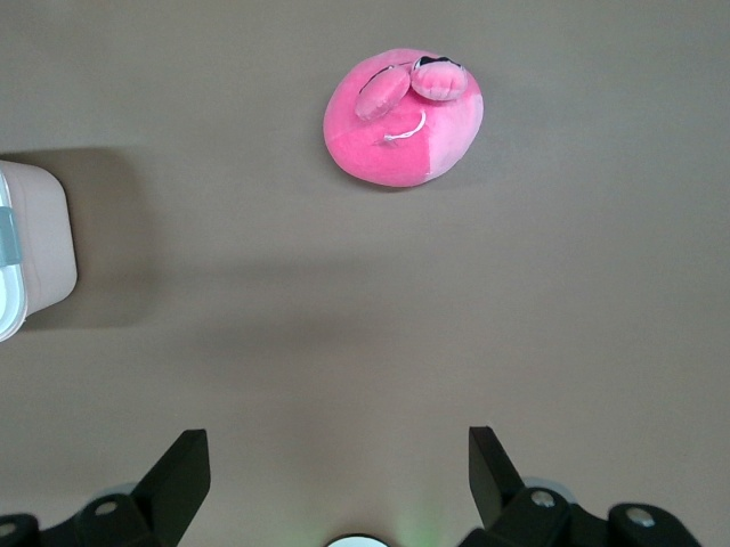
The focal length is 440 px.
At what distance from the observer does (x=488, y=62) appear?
22.57 inches

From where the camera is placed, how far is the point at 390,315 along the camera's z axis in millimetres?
642

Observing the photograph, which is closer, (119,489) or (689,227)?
(689,227)

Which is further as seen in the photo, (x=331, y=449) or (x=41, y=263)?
(x=331, y=449)

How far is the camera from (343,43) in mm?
576

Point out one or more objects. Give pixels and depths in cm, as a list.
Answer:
- box (39,244): 56.1 cm
- toy (405,113): 45.1 cm

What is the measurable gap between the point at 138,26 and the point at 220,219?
0.895 feet

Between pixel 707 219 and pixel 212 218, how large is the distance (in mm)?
687

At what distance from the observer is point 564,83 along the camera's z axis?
57.4cm

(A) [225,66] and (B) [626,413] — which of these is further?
(B) [626,413]

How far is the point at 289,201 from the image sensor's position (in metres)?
0.62

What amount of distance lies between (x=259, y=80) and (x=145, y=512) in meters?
0.58

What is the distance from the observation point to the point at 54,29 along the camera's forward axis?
586 mm

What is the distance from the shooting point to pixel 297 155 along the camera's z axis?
1.986 ft

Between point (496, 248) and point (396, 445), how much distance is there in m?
0.34

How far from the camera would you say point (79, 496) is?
720mm

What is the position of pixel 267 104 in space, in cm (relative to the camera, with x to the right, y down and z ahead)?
(-13.5, -23.1, 59.4)

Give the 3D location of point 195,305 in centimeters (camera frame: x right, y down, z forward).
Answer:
(-25.4, 4.5, 65.1)
